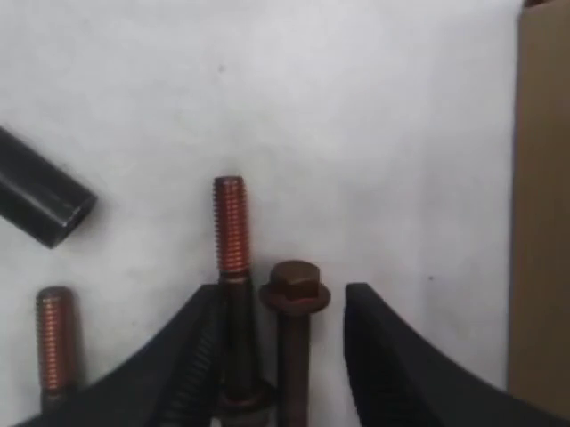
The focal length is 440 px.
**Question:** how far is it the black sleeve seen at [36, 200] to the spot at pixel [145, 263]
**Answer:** 35 millimetres

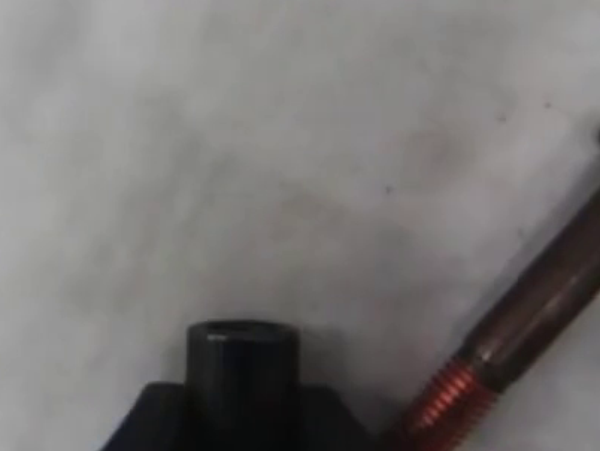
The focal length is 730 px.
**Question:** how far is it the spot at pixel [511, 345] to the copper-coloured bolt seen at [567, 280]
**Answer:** 12 millimetres

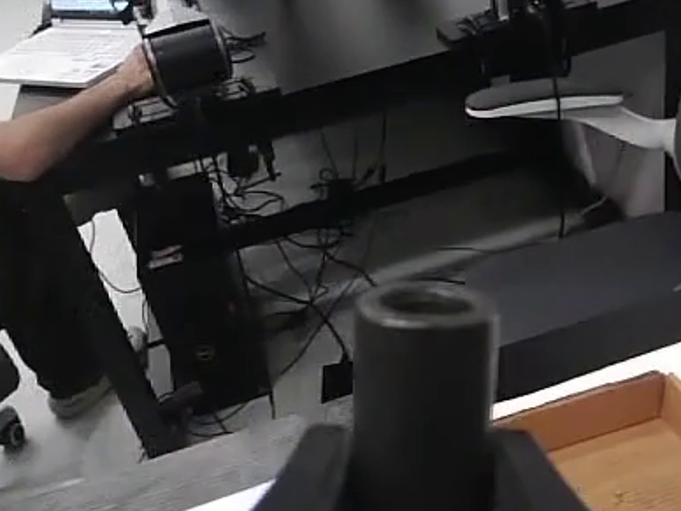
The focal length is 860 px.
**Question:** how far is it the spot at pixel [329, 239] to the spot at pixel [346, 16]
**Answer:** 833 millimetres

